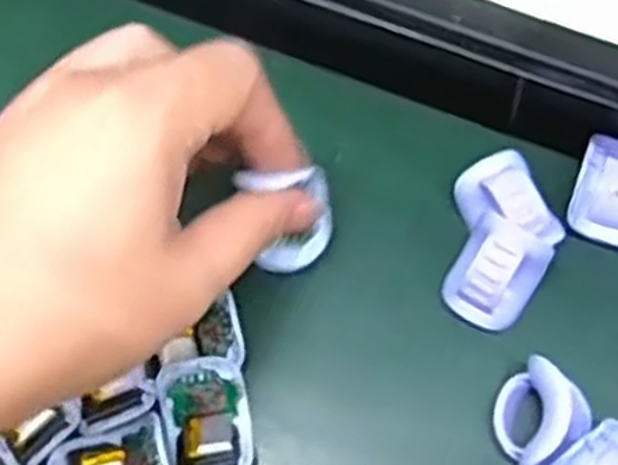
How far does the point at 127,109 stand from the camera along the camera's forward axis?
0.880ft

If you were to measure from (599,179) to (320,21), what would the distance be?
4.75 inches

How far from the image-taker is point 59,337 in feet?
0.865

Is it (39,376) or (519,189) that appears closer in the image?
(39,376)

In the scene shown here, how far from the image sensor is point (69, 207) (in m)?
0.262

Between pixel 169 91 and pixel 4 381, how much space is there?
0.290ft

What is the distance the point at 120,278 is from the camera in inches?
10.61

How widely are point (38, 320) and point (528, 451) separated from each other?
16.3 cm

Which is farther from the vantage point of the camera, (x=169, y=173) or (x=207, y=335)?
(x=207, y=335)

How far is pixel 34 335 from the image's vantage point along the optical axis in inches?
10.27

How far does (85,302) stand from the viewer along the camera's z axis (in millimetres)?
265

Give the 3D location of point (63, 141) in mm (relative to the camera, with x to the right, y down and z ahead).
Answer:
(-66, -25, 267)

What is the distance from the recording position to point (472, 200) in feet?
1.179

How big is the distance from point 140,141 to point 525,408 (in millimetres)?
166

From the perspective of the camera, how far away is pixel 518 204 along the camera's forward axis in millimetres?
344

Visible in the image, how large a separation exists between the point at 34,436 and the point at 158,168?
0.427 feet

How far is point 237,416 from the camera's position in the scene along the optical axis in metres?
0.355

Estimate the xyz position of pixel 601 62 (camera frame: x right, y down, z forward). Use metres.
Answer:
(0.094, -0.054, 0.308)

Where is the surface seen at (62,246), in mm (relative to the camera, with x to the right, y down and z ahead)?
(-65, 4, 261)

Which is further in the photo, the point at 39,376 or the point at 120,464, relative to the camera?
the point at 120,464
